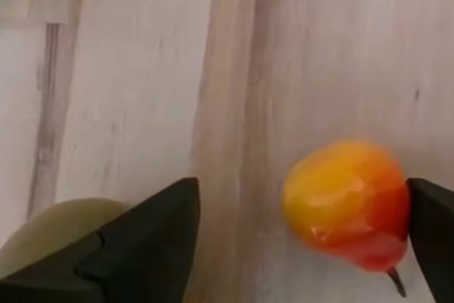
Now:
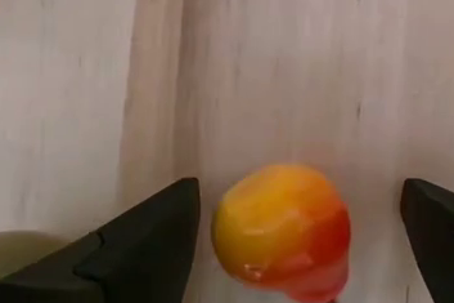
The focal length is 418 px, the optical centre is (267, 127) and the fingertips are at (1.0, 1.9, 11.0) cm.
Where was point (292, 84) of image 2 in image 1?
[356, 70]
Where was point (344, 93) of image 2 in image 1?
[403, 79]
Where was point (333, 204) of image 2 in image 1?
[394, 175]
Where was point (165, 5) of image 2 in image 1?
out of view
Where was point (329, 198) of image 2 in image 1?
[390, 169]
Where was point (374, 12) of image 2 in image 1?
[435, 1]
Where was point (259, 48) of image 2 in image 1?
[325, 35]
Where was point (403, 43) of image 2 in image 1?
out of view
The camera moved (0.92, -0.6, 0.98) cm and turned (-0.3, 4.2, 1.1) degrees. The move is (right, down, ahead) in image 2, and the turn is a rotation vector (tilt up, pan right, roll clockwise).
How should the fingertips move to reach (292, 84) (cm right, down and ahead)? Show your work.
Same point in image 1: (356, 70)
Lens distortion: small
Without the rotation = (356, 70) rotated by (0.3, -4.2, -1.1) degrees = (323, 67)
Shift in x = 323 - 292 = 31 px
Pixels from centre = 323 - 267 = 56 px
Depth = (focal length × move right - pixels from centre × move ahead) / shift = (418 × 0.92 - 56 × 0.98) / 31 = (384.56 - 54.88) / 31 = 329.68 / 31 = 10.6 cm
Right of the camera = (x - centre x) × depth / focal length = (292 - 267) × 10.6 / 418 = 0.6 cm
Down from the camera = (y - centre y) × depth / focal length = (84 - 127) × 10.6 / 418 = -1.1 cm
Offset = (right, down, depth) - fingertips = (0.6, -1.1, 10.6) - (1.0, 1.9, 11.0) = (-0.4, -3.0, -0.4) cm
Between the fingers? no
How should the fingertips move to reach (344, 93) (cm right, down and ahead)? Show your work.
Same point in image 1: (403, 79)
Lens distortion: small
Without the rotation = (403, 79) rotated by (0.3, -4.2, -1.1) degrees = (369, 76)
Shift in x = 369 - 344 = 25 px
Pixels from centre = 369 - 267 = 102 px
Depth = (focal length × move right - pixels from centre × move ahead) / shift = (418 × 0.92 - 102 × 0.98) / 25 = (384.56 - 99.96) / 25 = 284.6 / 25 = 11.4 cm
Right of the camera = (x - centre x) × depth / focal length = (344 - 267) × 11.4 / 418 = 2.1 cm
Down from the camera = (y - centre y) × depth / focal length = (93 - 127) × 11.4 / 418 = -0.9 cm
Offset = (right, down, depth) - fingertips = (2.1, -0.9, 11.4) - (1.0, 1.9, 11.0) = (1.1, -2.8, 0.4) cm
Between the fingers? no
